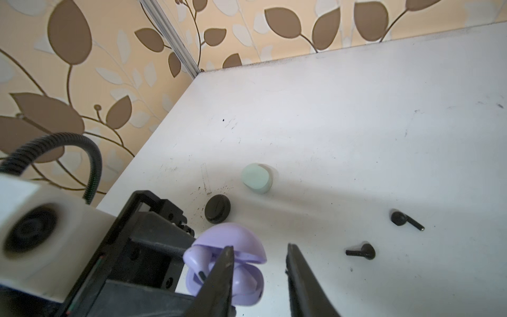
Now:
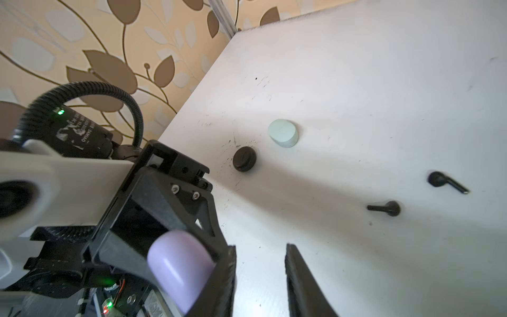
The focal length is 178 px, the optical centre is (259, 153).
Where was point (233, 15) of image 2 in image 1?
[195, 57]
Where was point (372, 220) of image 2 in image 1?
[352, 265]
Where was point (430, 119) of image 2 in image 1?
[383, 161]
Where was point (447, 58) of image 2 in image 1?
[385, 108]
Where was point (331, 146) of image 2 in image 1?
[304, 190]
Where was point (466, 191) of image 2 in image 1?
[422, 228]
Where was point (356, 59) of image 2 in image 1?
[314, 105]
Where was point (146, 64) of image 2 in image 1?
[96, 106]
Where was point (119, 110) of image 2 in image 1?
[57, 159]
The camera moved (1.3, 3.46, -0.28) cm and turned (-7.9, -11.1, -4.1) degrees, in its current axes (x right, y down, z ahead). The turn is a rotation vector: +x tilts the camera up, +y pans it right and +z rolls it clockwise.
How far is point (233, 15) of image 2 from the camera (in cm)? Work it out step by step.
Match in image 1: (195, 57)
Lens distortion: small, but non-square pixels can throw off triangulation
Estimated depth ~ 71.3 cm
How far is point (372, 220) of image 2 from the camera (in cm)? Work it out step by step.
Match in image 1: (352, 265)
Lens distortion: small, but non-square pixels can throw off triangulation
Estimated depth ~ 21.4 cm
